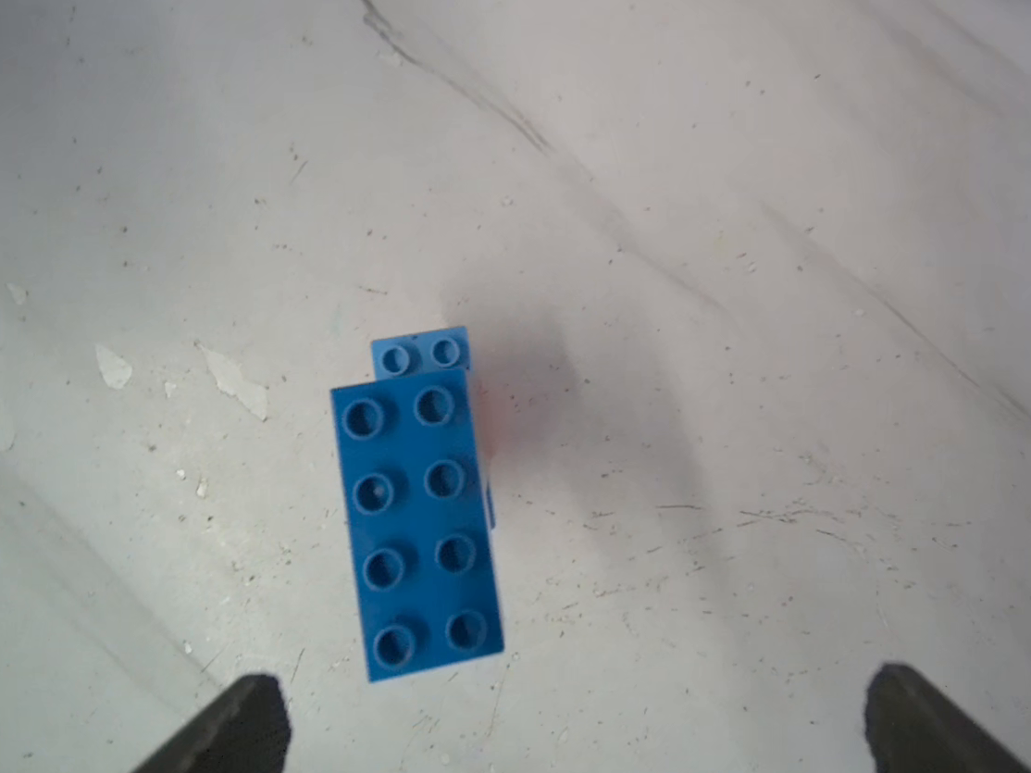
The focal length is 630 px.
Edge to edge, the dark blue brick spans 3 centimeters.
From where the picture was taken, the dark blue brick is about 15 centimeters away.
